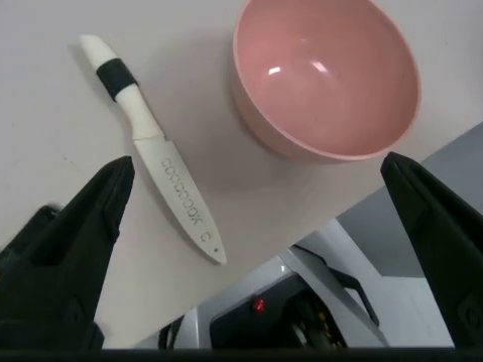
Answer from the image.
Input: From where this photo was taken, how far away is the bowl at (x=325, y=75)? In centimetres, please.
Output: ~30.7 centimetres
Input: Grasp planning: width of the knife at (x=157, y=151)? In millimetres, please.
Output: ~27 millimetres
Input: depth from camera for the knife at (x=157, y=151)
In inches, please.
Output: ~10.4 inches
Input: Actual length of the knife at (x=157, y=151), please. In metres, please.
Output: ~0.207 metres
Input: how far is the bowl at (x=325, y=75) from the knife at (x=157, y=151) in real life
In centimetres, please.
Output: ~16.8 centimetres
